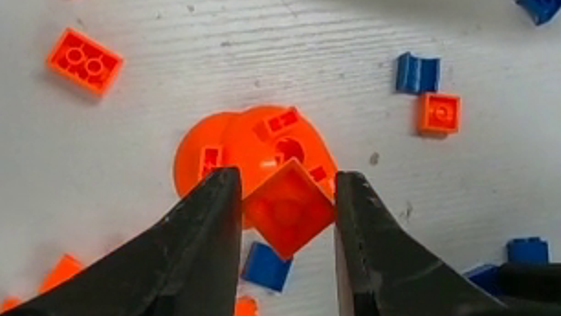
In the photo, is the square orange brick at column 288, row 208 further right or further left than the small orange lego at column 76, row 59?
right

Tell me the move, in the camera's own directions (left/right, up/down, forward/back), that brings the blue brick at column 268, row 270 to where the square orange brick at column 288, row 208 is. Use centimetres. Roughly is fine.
right by 2, then up by 4, then back by 14

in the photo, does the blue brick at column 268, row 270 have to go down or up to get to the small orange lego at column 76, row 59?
up

